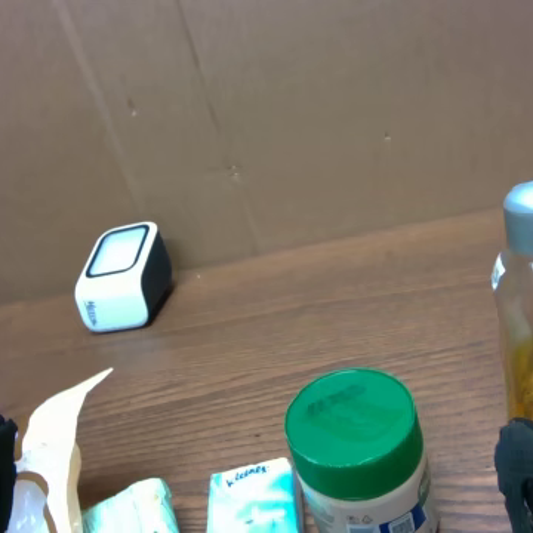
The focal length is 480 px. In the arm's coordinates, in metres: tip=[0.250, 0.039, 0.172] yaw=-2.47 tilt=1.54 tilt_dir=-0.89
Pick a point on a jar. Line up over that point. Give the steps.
Jar: at (353, 424)
Going straight down, the gripper lands: below the image
Error right in the image ≈ 0.012 m
Error up in the image ≈ 0.104 m
Image right, in the arm's axes = (cos(yaw), sin(yaw)) = (cos(-2.47), sin(-2.47)) = (-0.783, -0.622)
Image up, in the arm's axes = (-sin(yaw), cos(yaw)) = (0.622, -0.783)
Move = error right × image right + error up × image up = 0.012 × (-0.783, -0.622) + 0.104 × (0.622, -0.783) = (0.055, -0.089) m
New position = tip + move = (0.250, 0.039) + (0.055, -0.089) = (0.305, -0.050) m
Length of the move = √(0.055² + (-0.089)²) = 0.105 m
Lined up before moving (within 0.02 m)? 0.105 ≥ 0.02, so no
